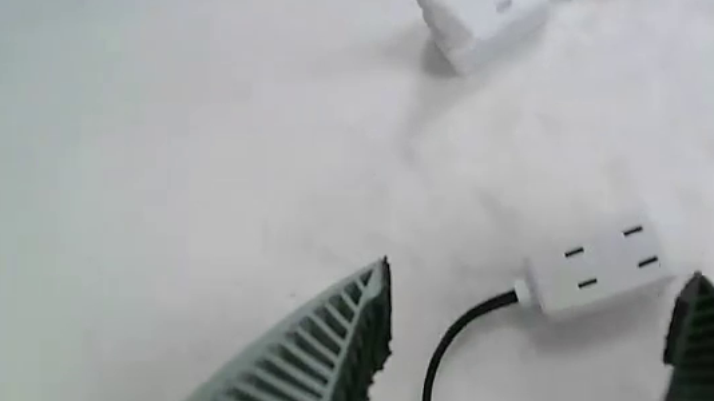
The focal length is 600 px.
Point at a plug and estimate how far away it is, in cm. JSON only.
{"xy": [574, 278], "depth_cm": 22.9}
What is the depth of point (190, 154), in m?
0.291
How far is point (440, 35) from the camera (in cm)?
26.6
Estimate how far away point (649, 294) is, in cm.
22.3
